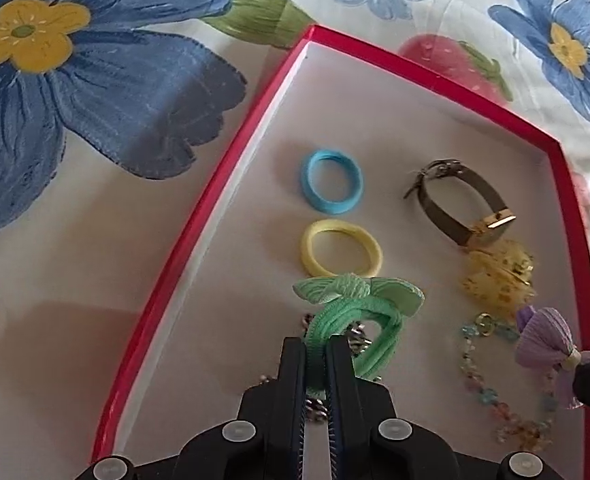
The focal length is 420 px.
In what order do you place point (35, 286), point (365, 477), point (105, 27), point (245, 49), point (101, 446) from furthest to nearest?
point (245, 49) > point (105, 27) > point (35, 286) > point (101, 446) > point (365, 477)

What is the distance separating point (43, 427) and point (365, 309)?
0.396 feet

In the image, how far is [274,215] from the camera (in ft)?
0.66

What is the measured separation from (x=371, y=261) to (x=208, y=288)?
0.08 m

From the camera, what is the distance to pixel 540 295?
0.22 m

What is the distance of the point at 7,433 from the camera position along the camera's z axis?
0.11 m

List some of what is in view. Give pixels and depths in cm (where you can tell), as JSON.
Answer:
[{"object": "watch", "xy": [454, 202]}, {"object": "bead bracelet", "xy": [505, 389]}, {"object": "blue hair ring", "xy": [332, 182]}, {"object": "purple scrunchie", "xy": [546, 338], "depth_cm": 14.3}, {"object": "red-rimmed tray", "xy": [199, 226], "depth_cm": 16.3}, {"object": "green bow hair tie", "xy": [363, 304]}]

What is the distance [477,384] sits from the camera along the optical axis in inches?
7.03

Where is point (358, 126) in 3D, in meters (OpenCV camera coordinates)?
(0.039, -0.070, 0.252)

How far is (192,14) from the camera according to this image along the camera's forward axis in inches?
9.58

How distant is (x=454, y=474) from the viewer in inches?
2.49

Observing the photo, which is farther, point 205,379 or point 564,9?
point 564,9

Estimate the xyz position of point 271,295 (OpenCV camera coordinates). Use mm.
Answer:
(-10, 24, 179)

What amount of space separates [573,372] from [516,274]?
6.5 cm

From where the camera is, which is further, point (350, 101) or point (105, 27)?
point (350, 101)

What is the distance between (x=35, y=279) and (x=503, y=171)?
289mm

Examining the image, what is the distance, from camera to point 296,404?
9.1 centimetres

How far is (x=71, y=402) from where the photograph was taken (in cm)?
12.6
